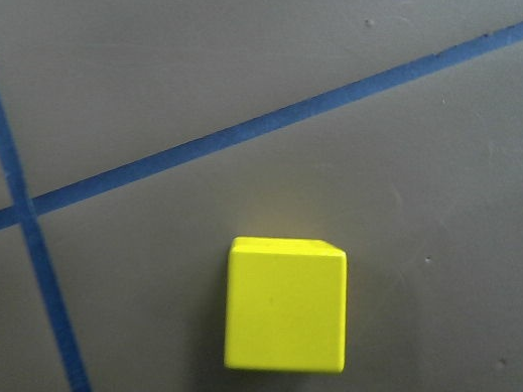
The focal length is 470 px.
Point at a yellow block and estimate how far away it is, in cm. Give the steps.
Location: (285, 283)
Edges: (227, 302), (345, 306)
Span in pixels = sqrt((345 - 227)^2 + (306 - 302)^2) = 118 px
True span ≈ 4.9 cm
Distance = focal length * true span / span in pixels = 470 * 4.9 / 118 = 19.5 cm
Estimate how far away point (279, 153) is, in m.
0.249
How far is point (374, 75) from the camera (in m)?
0.254
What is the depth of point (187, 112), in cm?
25.0
